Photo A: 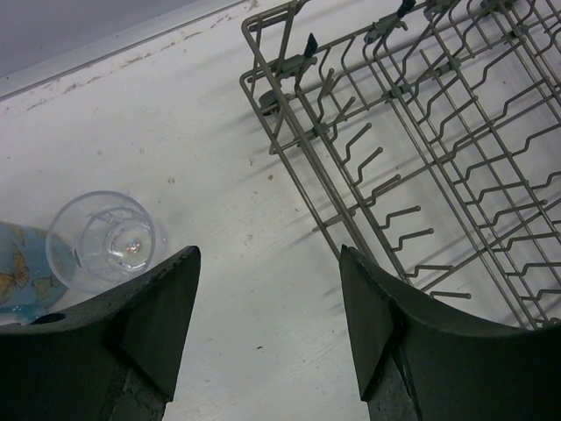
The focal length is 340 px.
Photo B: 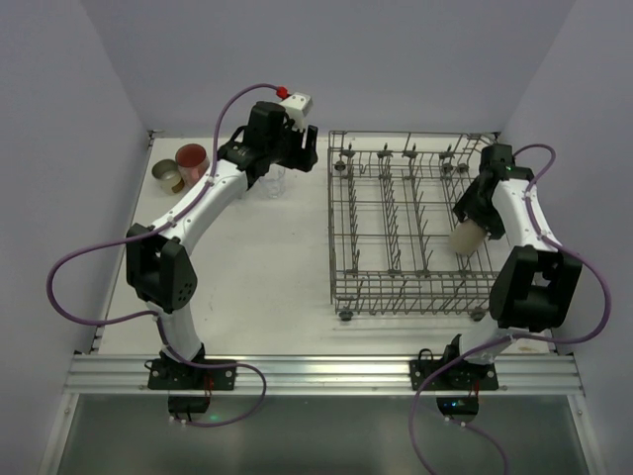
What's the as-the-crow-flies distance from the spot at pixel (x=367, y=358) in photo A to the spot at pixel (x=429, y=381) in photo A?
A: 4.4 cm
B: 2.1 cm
A
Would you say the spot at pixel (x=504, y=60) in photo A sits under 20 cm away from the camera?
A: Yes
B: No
B
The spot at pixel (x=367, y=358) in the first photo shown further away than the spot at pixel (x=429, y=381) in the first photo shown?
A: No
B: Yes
B
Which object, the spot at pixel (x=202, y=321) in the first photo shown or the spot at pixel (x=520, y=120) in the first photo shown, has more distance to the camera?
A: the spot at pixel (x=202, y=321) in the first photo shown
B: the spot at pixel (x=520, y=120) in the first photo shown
B
